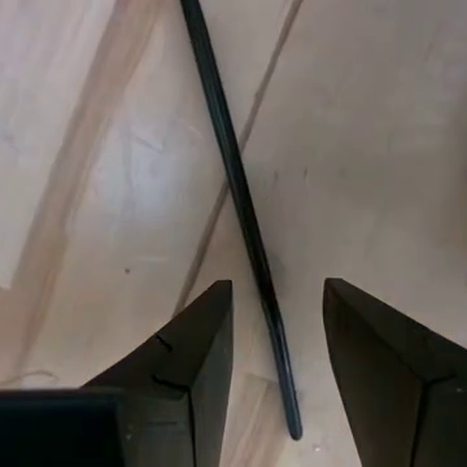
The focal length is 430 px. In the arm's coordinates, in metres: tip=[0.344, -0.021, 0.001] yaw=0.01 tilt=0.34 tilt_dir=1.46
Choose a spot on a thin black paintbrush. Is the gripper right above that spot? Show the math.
Thin black paintbrush: at (239, 195)
Spot straight below the gripper: (279, 292)
Gap right in the image ≈ -0.012 m
Gap up in the image ≈ 0.029 m
Image right, in the arm's axes = (cos(yaw), sin(yaw)) = (cos(0.01), sin(0.01)) = (1.000, 0.010)
Image up, in the arm's axes = (-sin(yaw), cos(yaw)) = (-0.010, 1.000)
Move = gap right × image right + gap up × image up = -0.012 × (1.000, 0.010) + 0.029 × (-0.010, 1.000) = (-0.012, 0.029) m
New position = tip + move = (0.344, -0.021) + (-0.012, 0.029) = (0.332, 0.008) m
Distance to move = √((-0.012)² + 0.029²) = 0.031 m
Lined up (within 0.02 m)? 0.031 ≥ 0.02, so no
